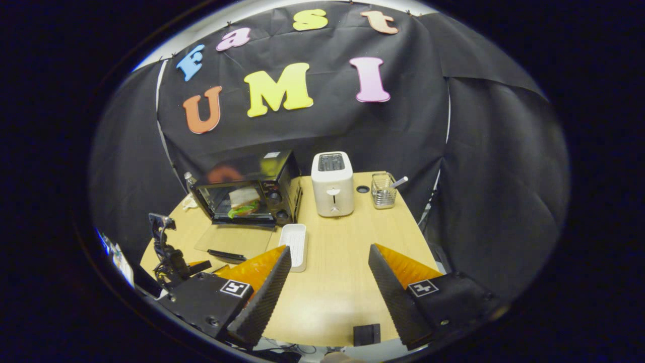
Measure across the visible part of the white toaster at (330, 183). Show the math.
Actual size ≈ 11.6 cm
Edges: (312, 184), (353, 183)
Apparent size = √((353 − 312)² + (184 − 183)²) = 41 px
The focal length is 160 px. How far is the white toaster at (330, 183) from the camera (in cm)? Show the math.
Distance = focal length × actual size ÷ apparent size = 160 × 11.6 ÷ 41 = 45.3 cm
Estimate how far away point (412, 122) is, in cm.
68.2
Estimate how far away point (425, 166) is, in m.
0.803
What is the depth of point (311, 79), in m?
0.620
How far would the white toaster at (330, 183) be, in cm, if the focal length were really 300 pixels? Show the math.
Distance = focal length × actual size ÷ apparent size = 300 × 11.6 ÷ 41 = 84.9 cm
